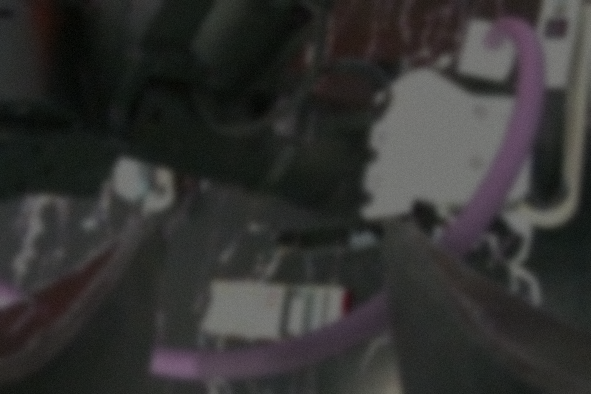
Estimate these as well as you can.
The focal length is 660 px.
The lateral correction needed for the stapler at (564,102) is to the right.
